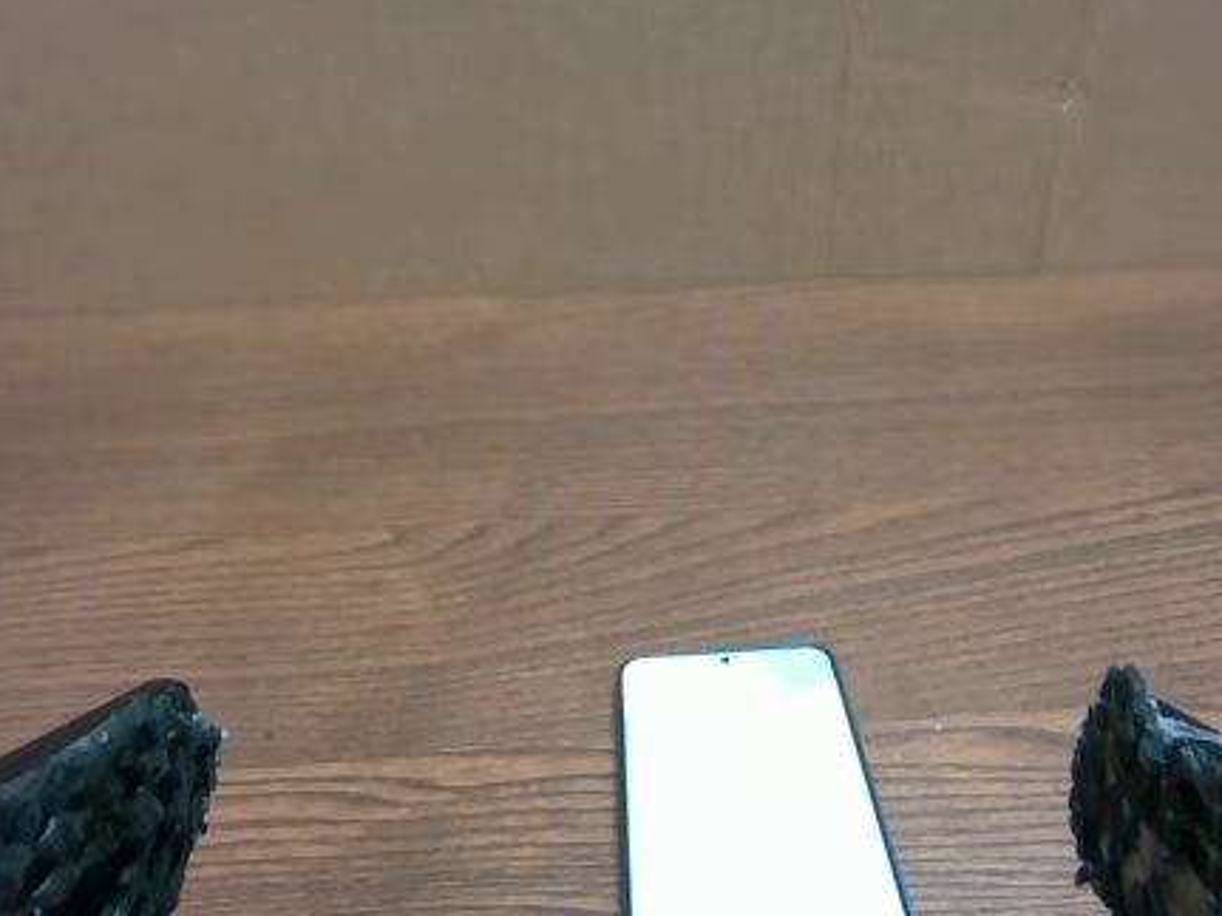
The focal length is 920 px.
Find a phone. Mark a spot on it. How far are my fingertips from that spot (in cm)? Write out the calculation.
Where the fingertips would meet: pixel (647, 733), depth ≈ 9.5 cm
Phone: pixel (752, 815), depth ≈ 27.0 cm
Forward = object depth - fingertip depth = 27.0 - 9.5 = 17.5 cm
Right of the fingertips ≈ 2.9 cm
Down from the fingertips ≈ 8.6 cm
Total distance = √(forward² + right² + down²) = √(17.5² + 2.9² + 8.6²) = 19.7 cm
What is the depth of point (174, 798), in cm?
9.0
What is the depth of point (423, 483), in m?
0.43
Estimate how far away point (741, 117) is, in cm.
58.4
